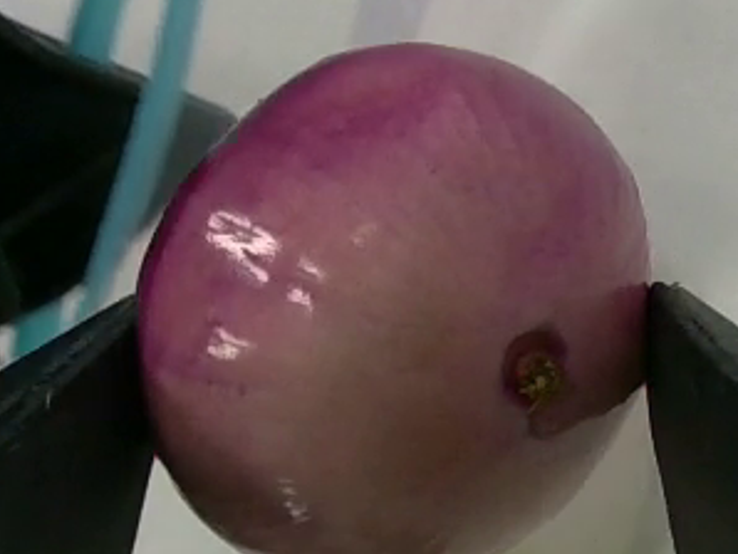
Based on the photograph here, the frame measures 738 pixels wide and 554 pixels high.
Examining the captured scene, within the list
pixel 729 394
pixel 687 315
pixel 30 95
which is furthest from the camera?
pixel 30 95

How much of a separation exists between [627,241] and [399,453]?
0.144 ft

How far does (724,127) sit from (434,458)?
25.9 cm

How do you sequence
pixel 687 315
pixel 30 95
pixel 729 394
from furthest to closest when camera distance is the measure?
1. pixel 30 95
2. pixel 687 315
3. pixel 729 394

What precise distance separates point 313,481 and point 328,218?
0.03 m

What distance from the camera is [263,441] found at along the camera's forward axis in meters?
0.12

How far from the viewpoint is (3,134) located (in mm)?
212

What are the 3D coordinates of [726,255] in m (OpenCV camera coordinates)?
(0.124, -0.007, 0.331)

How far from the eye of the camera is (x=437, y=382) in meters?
0.12

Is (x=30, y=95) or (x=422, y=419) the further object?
(x=30, y=95)

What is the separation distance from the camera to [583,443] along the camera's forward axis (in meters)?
0.14

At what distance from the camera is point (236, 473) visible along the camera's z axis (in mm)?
122

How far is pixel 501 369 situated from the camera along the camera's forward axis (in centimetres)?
12.2

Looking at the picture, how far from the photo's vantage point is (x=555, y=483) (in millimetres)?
135

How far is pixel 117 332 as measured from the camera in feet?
0.43

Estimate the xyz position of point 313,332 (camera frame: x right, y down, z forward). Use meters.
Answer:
(-0.006, 0.006, 0.116)

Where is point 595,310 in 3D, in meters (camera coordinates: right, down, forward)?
(0.030, 0.004, 0.128)

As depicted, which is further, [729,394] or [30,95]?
[30,95]

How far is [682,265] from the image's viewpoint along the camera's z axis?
1.113ft

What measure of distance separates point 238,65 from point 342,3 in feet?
0.21

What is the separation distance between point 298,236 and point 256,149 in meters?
0.01

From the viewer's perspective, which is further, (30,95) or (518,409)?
(30,95)
